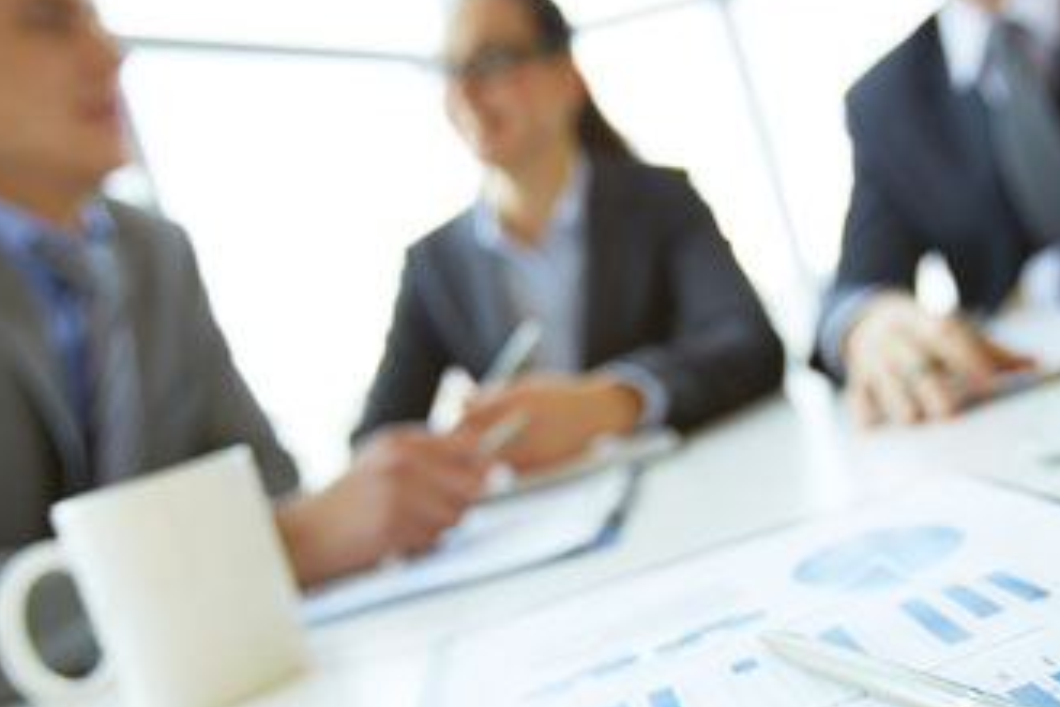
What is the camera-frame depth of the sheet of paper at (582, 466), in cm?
88.1
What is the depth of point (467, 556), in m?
0.66
